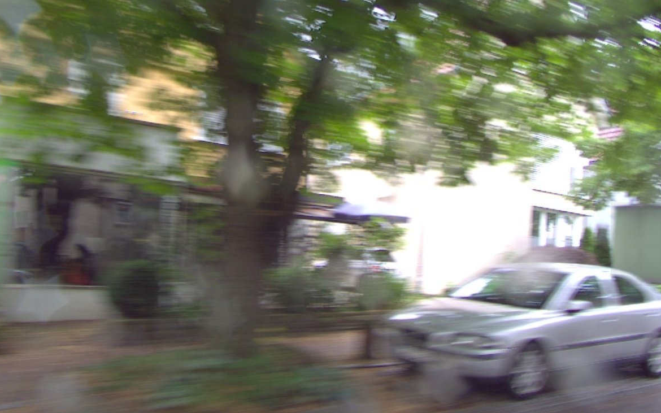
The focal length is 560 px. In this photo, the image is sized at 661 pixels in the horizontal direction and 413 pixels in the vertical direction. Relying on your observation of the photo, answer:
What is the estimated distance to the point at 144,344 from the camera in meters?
7.73

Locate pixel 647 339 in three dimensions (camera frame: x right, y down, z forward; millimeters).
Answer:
(4128, 1698, 7802)

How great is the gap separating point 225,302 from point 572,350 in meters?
4.16

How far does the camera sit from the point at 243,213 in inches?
214

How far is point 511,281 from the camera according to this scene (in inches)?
346

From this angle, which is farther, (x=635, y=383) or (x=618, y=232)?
(x=618, y=232)

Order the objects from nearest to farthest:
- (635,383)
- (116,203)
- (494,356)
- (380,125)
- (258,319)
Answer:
(258,319)
(494,356)
(635,383)
(380,125)
(116,203)

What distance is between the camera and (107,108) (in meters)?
7.10

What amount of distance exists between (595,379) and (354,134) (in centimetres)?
521

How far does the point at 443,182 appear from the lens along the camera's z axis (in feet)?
31.8

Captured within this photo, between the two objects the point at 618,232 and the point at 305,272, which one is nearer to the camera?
the point at 305,272

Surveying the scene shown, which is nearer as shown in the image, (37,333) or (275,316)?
(37,333)

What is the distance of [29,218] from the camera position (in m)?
9.46

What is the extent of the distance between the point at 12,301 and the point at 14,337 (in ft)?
5.52

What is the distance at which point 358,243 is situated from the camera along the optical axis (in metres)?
11.0

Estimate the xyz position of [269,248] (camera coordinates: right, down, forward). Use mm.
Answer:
(-626, 409, 5568)

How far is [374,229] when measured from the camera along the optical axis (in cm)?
1135

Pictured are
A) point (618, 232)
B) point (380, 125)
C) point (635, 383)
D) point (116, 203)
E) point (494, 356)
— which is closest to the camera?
point (494, 356)

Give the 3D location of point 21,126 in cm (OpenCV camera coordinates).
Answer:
(-456, -116, 785)

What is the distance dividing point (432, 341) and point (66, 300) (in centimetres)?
666

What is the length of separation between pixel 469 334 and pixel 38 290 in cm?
720

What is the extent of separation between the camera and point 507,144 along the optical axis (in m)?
10.1

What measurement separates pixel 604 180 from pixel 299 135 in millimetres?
14689
